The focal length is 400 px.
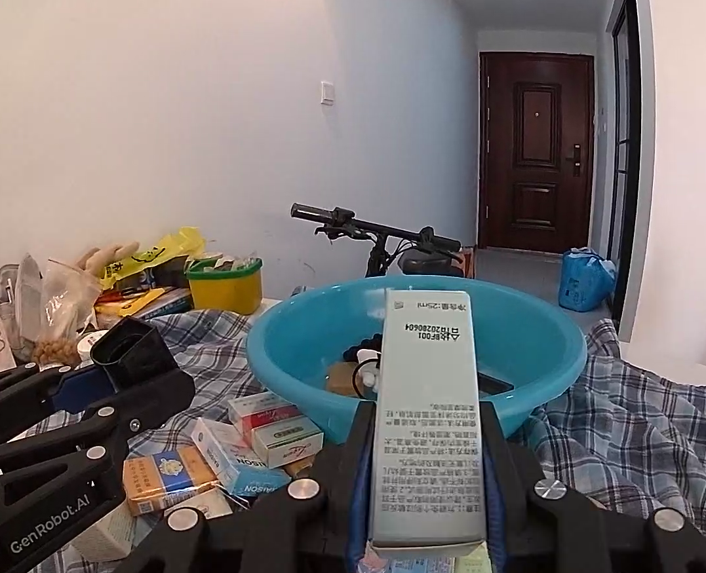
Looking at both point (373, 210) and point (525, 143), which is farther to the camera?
point (525, 143)

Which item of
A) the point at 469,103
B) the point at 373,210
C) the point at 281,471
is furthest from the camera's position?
the point at 469,103

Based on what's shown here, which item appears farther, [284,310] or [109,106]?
[109,106]

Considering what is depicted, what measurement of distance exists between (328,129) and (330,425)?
56.19 inches

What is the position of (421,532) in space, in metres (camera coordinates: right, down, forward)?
(0.014, 0.058, 0.081)

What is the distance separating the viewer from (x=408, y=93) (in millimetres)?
2165

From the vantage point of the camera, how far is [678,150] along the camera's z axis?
3.565 feet

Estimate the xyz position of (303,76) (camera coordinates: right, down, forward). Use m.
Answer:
(-0.204, -0.763, 1.326)

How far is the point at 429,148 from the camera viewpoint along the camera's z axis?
8.471 feet

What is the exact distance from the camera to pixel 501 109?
3717mm

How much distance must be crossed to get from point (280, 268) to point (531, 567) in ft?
4.484

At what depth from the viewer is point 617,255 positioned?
242.1cm

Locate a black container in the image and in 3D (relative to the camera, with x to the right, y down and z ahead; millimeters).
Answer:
[130,350], at (-92, 24, 145)

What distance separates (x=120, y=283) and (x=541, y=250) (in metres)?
4.097

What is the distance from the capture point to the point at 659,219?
1.203 meters

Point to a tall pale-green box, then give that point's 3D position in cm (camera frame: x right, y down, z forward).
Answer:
[425,416], at (1.9, 3.4, 10.2)

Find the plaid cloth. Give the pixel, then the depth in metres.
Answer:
(651, 435), 0.286 metres

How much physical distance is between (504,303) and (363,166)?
1.473 metres

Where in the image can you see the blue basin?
(547, 357)

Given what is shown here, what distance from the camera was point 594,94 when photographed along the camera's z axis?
317.6 cm

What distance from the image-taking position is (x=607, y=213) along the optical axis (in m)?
2.781
